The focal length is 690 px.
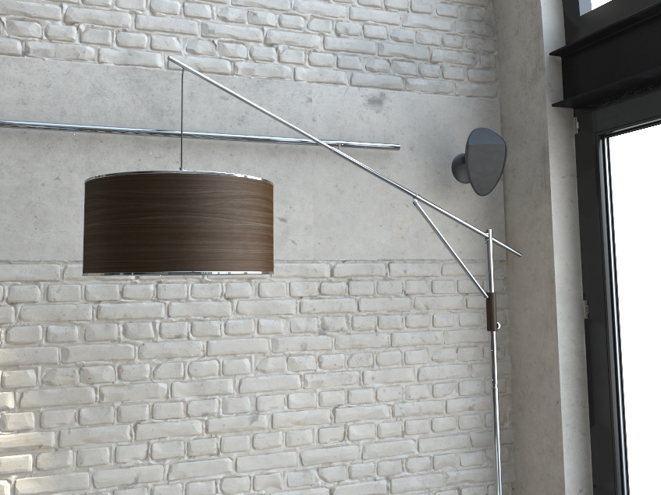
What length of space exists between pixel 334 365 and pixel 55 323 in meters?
1.14

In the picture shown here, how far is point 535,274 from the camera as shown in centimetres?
314

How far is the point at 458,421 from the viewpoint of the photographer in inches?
126

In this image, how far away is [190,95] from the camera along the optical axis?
9.22 feet

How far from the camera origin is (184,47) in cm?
282

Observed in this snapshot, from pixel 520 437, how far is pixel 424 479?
1.64 feet

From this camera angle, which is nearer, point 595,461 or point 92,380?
point 92,380

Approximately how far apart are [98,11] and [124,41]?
0.15 meters

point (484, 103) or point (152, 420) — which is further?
point (484, 103)

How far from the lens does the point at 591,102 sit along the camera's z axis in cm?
300

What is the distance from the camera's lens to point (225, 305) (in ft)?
9.27

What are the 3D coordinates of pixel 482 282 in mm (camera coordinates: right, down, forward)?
(715, 163, 3288)

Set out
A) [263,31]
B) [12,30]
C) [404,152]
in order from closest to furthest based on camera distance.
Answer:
[12,30]
[263,31]
[404,152]

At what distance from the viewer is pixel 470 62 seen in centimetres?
332

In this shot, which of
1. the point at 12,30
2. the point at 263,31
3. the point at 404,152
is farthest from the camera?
the point at 404,152

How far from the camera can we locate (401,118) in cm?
316

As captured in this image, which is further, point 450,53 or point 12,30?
point 450,53

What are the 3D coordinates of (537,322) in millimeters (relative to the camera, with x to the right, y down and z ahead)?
(920, 331, 3130)

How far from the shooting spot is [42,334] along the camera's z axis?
2.58 m

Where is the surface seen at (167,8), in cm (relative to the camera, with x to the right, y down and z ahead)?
(-68, -99, 279)

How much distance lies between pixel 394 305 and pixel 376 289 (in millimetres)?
112

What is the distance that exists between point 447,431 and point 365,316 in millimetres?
655

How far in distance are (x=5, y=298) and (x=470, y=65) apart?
7.57 ft
